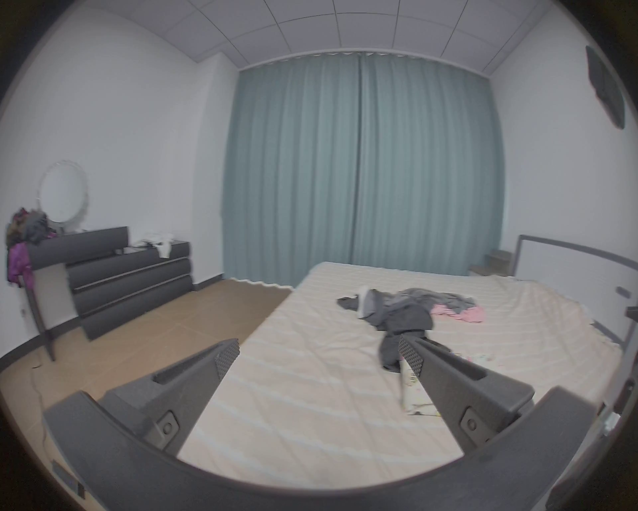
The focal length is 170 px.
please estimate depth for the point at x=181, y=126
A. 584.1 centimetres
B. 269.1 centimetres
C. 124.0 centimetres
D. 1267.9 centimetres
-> C
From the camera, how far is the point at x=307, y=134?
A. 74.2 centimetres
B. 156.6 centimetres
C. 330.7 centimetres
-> B
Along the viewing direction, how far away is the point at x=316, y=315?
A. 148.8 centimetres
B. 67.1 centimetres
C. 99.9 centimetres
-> B
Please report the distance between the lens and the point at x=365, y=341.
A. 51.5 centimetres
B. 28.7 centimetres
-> A
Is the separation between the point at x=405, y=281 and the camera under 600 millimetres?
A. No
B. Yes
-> A
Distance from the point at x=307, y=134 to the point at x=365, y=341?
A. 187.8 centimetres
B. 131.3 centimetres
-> A
